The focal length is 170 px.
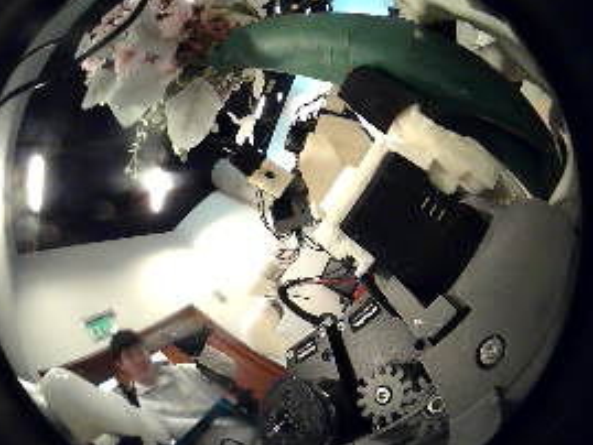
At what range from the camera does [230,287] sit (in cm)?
200.0

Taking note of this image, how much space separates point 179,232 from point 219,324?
1.93m

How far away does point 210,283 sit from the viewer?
1927mm

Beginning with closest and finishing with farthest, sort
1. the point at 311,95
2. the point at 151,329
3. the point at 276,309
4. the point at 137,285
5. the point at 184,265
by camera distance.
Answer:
the point at 276,309, the point at 151,329, the point at 137,285, the point at 184,265, the point at 311,95

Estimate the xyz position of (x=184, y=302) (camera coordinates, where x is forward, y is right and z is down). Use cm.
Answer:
(148.0, -122.7, 91.6)

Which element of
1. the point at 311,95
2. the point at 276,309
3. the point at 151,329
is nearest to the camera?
the point at 276,309

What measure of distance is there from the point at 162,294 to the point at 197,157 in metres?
2.61

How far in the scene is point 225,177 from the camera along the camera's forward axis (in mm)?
3004

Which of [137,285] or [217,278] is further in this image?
[217,278]

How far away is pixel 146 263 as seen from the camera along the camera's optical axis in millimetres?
1647

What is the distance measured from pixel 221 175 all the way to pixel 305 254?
88.12 inches

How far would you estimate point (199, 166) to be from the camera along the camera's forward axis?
295.3cm

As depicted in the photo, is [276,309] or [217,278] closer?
[276,309]

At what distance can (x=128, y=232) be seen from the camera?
1944 mm

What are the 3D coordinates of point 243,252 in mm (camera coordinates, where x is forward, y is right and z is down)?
(2529, -834, 479)

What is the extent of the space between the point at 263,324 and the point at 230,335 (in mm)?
1431

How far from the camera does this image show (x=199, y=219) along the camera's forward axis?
2840 millimetres

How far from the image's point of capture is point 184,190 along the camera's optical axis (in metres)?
2.81

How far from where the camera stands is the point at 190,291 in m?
1.66

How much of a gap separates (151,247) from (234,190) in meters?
1.81

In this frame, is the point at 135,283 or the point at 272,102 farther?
the point at 272,102

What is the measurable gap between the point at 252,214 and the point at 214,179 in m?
1.16

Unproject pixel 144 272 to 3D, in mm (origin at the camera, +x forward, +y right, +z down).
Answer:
(1510, -1885, 648)
